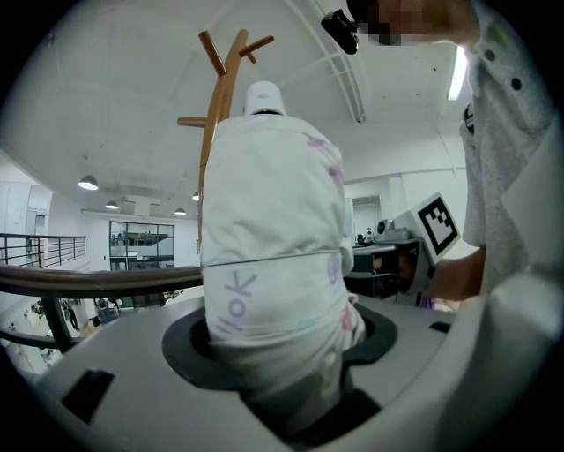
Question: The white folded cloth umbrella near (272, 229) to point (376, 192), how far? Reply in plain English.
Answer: The direct distance between the white folded cloth umbrella near (272, 229) and point (376, 192) works out to 495.8 centimetres.

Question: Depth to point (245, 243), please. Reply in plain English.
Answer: Point (245, 243) lies at roughly 6.7 centimetres from the camera.

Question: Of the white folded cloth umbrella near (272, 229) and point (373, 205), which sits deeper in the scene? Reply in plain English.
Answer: Given the white folded cloth umbrella near (272, 229) and point (373, 205), the farther one from the lens is point (373, 205).

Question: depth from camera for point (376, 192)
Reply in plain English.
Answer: Along the camera's viewing axis, point (376, 192) is 377.0 centimetres out.

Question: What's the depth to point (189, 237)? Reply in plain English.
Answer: In camera coordinates, point (189, 237) has a depth of 539.0 centimetres.

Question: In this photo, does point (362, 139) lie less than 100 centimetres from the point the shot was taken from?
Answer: No

